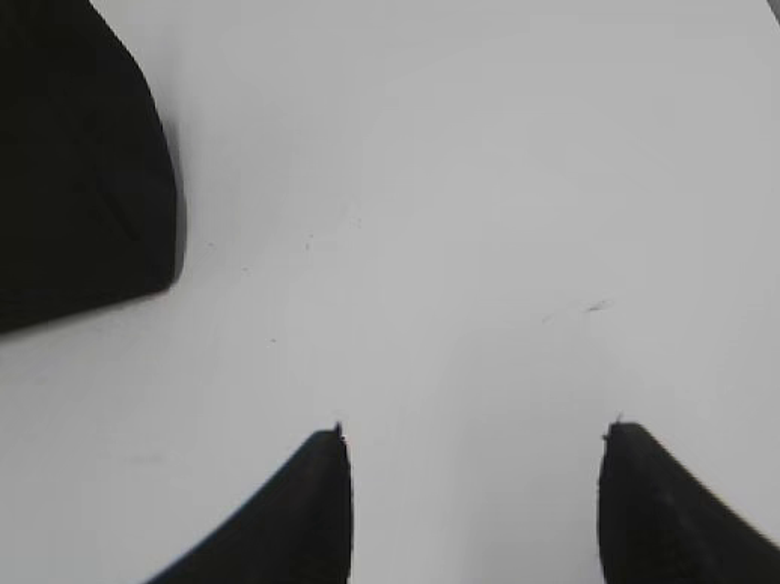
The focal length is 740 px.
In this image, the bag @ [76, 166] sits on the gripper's left.
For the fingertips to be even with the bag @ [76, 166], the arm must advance 9.2 in.
